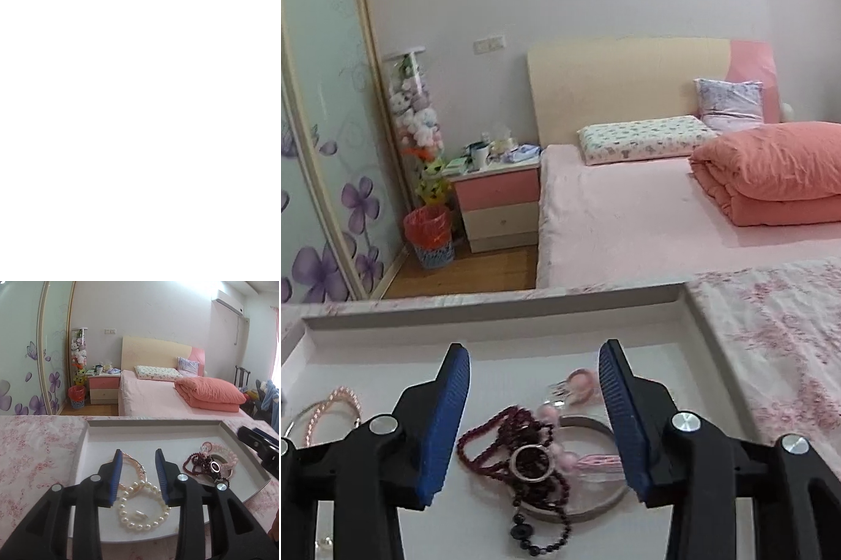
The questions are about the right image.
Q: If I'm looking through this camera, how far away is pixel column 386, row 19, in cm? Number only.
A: 165.3
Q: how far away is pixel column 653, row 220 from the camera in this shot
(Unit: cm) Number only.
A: 114.3
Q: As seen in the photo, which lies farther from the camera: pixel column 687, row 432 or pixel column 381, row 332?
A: pixel column 381, row 332
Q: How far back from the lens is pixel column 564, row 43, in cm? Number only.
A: 177.4
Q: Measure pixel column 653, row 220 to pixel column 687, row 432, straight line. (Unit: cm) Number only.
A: 112.3
